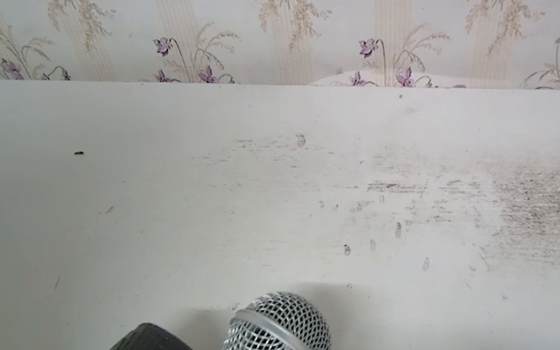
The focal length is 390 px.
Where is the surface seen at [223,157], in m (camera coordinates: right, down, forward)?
(-0.045, -0.013, 0.360)

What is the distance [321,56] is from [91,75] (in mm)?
291

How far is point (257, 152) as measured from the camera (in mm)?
356

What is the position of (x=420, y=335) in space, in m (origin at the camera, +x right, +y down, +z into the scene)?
(0.078, 0.084, 0.198)

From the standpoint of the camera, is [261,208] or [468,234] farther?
[261,208]

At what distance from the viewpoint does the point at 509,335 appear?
185mm

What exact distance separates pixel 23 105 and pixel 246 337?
0.420 meters

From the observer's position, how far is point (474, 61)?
0.414 metres

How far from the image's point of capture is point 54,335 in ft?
0.829

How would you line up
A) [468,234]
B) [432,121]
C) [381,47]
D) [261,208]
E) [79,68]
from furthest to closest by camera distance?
[79,68] → [381,47] → [432,121] → [261,208] → [468,234]

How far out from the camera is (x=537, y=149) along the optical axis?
0.293m

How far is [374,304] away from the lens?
0.219 metres

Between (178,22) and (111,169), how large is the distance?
20.0 centimetres

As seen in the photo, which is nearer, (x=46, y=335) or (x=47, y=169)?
(x=46, y=335)

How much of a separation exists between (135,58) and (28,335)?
34.9cm

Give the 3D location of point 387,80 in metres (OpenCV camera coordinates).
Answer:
(0.127, -0.103, 0.447)

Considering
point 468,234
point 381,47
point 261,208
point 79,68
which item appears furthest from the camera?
point 79,68

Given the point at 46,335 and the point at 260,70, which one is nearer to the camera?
the point at 46,335

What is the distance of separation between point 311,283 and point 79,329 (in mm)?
136

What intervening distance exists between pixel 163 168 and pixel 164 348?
194 mm

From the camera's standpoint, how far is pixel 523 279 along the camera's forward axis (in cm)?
20.8

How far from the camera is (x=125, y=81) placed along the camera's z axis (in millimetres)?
501

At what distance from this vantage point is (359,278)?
236 millimetres
